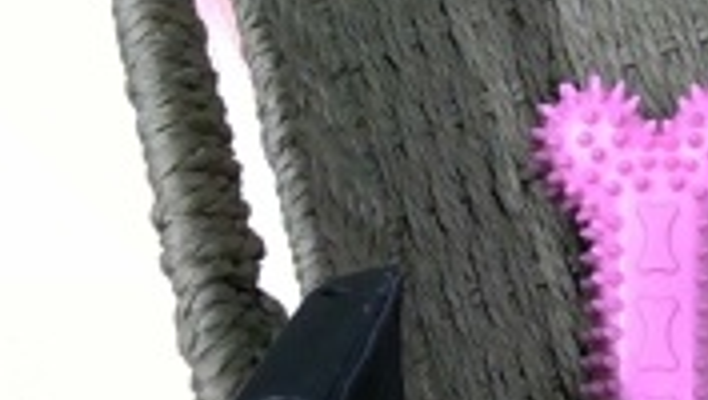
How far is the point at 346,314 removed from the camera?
0.299 ft

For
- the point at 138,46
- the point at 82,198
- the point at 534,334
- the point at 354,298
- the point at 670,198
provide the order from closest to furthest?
the point at 354,298 → the point at 138,46 → the point at 670,198 → the point at 534,334 → the point at 82,198

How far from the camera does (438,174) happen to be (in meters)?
0.226

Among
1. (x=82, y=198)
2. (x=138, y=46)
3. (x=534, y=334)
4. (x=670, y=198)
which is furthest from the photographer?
(x=82, y=198)

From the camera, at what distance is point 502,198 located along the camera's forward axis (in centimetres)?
21.9

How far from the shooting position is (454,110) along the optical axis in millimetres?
231

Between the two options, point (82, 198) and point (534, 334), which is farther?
point (82, 198)

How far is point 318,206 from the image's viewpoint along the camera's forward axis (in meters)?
0.166

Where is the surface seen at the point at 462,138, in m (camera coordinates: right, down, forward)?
(0.029, -0.016, 0.227)

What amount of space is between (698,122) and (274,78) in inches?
3.56

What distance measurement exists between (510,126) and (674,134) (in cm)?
5.0

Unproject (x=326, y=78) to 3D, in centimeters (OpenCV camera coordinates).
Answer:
(-0.6, -2.9, 21.7)

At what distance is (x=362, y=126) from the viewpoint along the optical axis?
235mm

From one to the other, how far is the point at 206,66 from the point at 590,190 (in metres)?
0.095

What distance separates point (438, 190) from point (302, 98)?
0.057 meters

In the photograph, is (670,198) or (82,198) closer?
(670,198)

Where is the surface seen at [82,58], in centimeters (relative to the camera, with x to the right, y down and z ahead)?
(-7.6, -4.0, 27.3)

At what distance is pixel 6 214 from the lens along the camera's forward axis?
10.62 inches

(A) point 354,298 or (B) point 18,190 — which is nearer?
(A) point 354,298

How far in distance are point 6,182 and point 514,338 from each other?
6.09 inches

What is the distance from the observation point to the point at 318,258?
0.513 feet

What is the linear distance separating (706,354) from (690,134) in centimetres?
4.8

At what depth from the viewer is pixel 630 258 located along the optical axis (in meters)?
0.179
